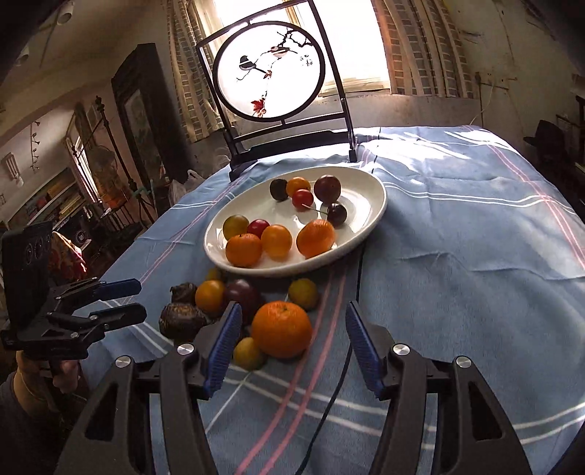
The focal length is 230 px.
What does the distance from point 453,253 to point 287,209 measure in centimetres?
24.9

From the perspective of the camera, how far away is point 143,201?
72.70 inches

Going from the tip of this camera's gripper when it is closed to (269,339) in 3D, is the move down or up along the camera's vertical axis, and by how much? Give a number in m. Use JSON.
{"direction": "down", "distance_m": 0.028}

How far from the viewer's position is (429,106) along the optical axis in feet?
2.71

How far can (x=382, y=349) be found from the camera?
3.06 inches

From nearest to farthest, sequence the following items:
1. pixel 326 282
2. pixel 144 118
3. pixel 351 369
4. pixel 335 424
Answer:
1. pixel 335 424
2. pixel 351 369
3. pixel 326 282
4. pixel 144 118

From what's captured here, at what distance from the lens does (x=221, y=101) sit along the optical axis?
1.656ft

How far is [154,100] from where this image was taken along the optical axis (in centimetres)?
115.7

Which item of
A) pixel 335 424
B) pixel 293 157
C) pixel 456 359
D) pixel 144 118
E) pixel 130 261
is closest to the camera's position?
pixel 456 359

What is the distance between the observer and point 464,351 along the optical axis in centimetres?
11.7

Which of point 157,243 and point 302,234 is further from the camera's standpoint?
point 157,243

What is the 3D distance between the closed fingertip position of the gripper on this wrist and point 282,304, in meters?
0.04

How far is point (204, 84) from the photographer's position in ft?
3.35

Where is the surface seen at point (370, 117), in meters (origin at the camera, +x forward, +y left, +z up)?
(1.011, -0.409, 0.708)

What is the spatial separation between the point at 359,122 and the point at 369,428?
4.212 feet

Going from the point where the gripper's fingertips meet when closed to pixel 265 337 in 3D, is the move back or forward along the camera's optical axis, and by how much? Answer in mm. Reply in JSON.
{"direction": "forward", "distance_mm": 23}

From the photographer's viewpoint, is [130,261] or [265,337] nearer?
[265,337]

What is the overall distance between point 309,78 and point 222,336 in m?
0.59

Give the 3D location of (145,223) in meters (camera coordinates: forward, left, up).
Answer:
(2.135, 1.680, 0.284)

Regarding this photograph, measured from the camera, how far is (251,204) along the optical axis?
0.39 meters

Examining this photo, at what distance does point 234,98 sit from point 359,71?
0.83 meters

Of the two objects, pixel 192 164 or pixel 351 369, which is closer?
pixel 351 369

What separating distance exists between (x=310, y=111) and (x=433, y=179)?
1.04 meters

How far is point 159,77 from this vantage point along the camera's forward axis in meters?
1.12

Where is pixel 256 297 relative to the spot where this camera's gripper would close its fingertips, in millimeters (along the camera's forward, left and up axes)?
(71, 35, -8)

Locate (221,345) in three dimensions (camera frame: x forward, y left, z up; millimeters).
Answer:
(85, 31, -41)
